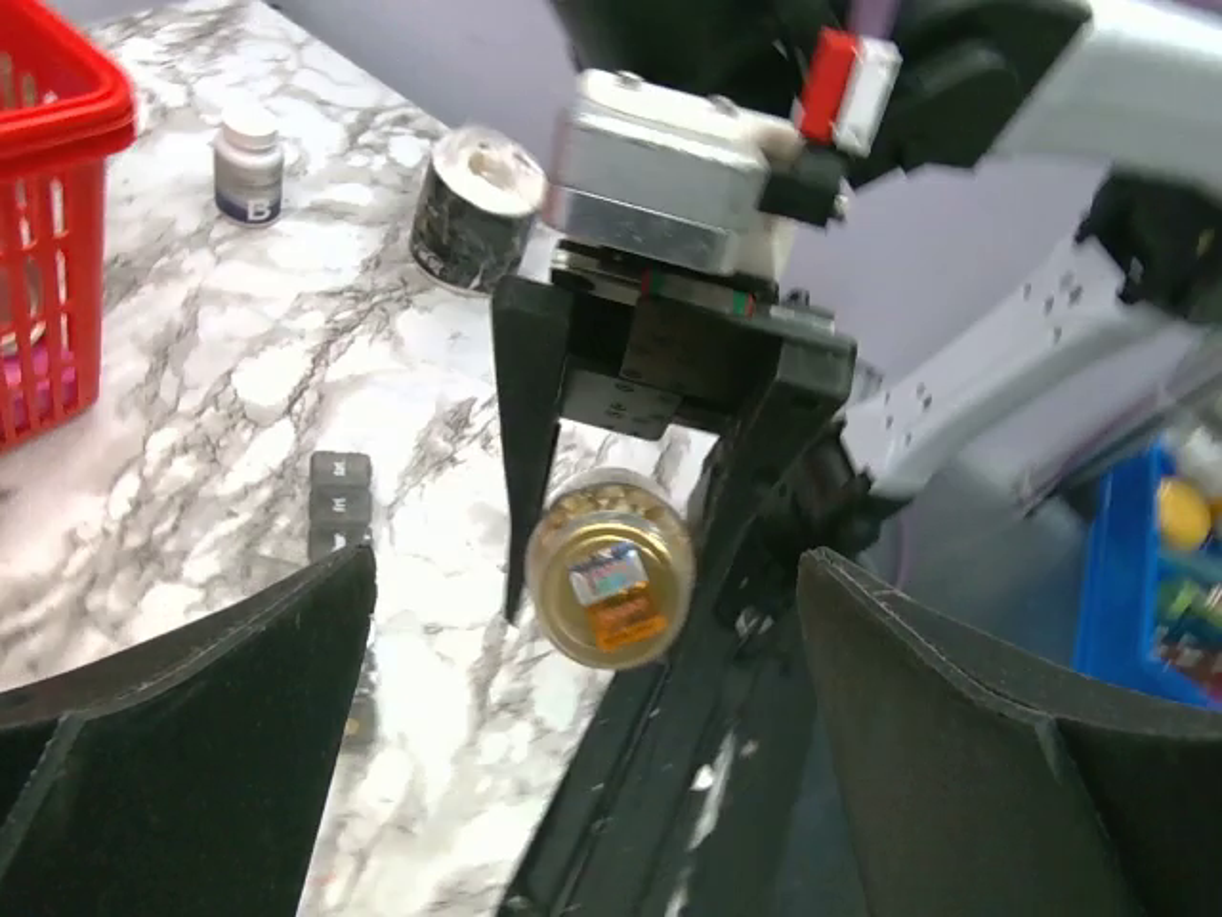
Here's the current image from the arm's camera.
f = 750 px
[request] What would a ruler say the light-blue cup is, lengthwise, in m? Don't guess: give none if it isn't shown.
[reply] none
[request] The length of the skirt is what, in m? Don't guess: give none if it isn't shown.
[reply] none
